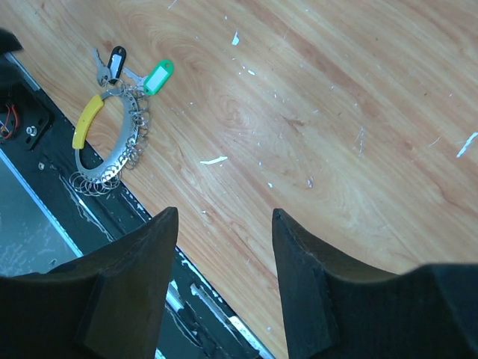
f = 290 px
Say whether the green tag at [158, 77] is left of the gripper.
yes
Left or right: where is the black-headed key at [116, 58] relative to the jaws? Reply in plain English.
In the photo, the black-headed key at [116, 58] is found to the left of the gripper.
Going 48cm along the direction the fingers point: short of the green tag at [158, 77] still?
no
